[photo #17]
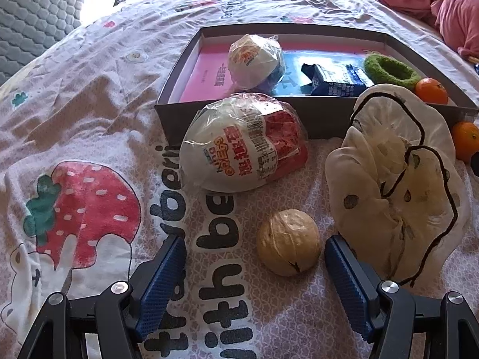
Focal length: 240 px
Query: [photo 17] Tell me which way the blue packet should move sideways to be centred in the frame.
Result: left
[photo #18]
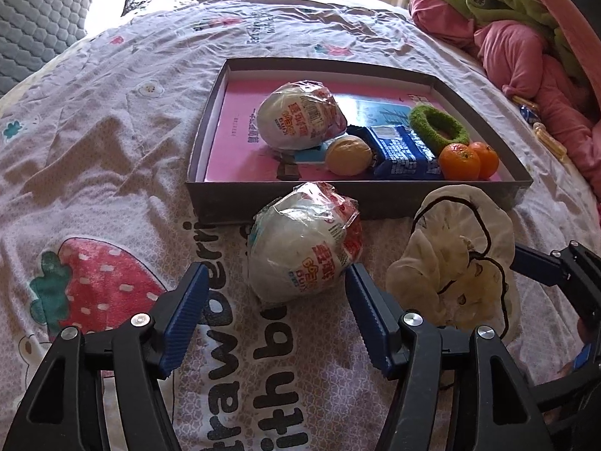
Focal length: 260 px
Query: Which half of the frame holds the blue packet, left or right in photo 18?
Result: right
